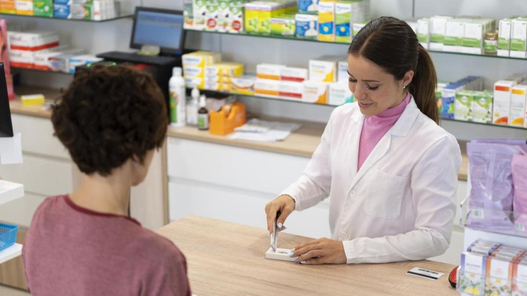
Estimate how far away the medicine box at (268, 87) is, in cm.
384.0
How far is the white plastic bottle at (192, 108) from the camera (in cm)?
402.7
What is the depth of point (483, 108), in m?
3.35
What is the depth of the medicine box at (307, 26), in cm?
364.6
